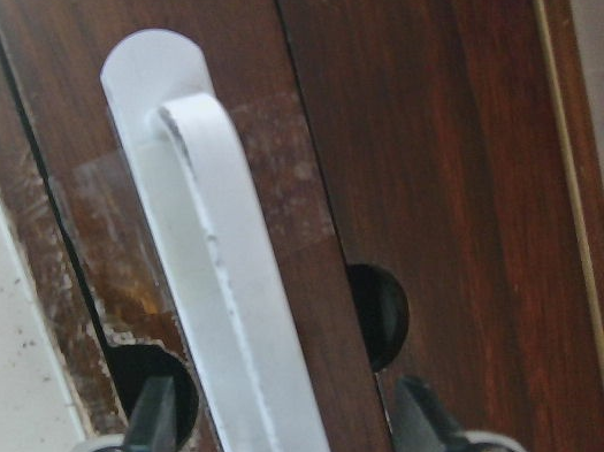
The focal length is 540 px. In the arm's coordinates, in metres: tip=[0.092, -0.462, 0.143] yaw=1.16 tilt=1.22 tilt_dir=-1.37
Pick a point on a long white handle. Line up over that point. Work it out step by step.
Long white handle: at (181, 140)
Going straight down, the gripper lands at: (283, 389)
Offset right in the image ≈ -0.029 m
Offset up in the image ≈ 0.072 m
Image right, in the arm's axes = (cos(yaw), sin(yaw)) = (cos(1.16), sin(1.16)) = (0.399, 0.917)
Image up, in the arm's axes = (-sin(yaw), cos(yaw)) = (-0.917, 0.399)
Move = offset right · image right + offset up · image up = -0.029 · (0.399, 0.917) + 0.072 · (-0.917, 0.399) = (-0.078, 0.002) m
Goal = tip + move = (0.092, -0.462) + (-0.078, 0.002) = (0.014, -0.460) m
Distance to move = √((-0.078)² + 0.002²) = 0.078 m
Lined up already (within 0.02 m)? 0.078 ≥ 0.02, so no
